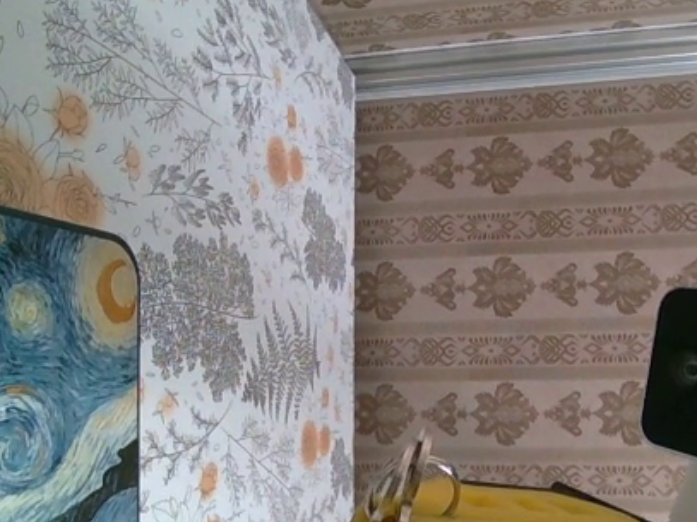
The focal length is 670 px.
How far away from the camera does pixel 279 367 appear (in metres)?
0.525

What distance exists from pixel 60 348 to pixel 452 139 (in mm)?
651

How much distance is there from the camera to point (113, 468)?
208 millimetres

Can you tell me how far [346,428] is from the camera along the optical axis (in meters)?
0.681

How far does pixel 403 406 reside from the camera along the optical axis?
0.741 m

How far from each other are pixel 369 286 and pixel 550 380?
23.3 centimetres

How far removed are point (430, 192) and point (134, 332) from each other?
0.592 meters

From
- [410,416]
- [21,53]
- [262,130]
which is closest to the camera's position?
[21,53]

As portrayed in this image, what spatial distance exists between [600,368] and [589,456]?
3.71 inches

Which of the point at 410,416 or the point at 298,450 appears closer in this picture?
the point at 298,450

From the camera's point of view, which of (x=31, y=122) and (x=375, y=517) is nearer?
(x=375, y=517)

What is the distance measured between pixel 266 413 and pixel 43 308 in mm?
326

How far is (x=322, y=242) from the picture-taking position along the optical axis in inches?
25.25

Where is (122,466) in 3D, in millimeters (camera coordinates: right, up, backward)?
(-70, -64, -211)

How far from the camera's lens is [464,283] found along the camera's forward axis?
749 mm

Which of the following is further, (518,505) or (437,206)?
(437,206)

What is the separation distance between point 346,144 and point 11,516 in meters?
0.601

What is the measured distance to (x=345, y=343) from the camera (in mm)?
690

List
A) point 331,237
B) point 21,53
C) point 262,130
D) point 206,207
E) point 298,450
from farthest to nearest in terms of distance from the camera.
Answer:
point 331,237, point 298,450, point 262,130, point 206,207, point 21,53

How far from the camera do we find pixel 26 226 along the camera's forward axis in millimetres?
182

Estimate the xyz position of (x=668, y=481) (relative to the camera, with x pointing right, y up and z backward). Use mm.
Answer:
(333, -230, -644)

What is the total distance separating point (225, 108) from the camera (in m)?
0.463

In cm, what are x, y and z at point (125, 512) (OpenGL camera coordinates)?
(-6.9, -7.9, -21.1)
